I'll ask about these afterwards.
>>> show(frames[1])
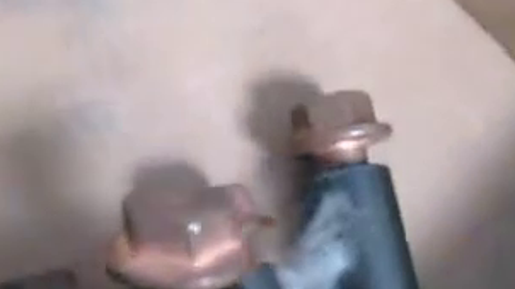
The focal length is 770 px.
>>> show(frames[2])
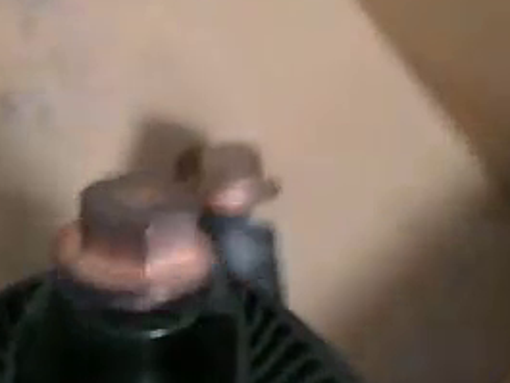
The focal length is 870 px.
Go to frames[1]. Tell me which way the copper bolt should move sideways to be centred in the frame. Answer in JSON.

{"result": "left"}

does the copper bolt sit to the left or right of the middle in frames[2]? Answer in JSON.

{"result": "left"}

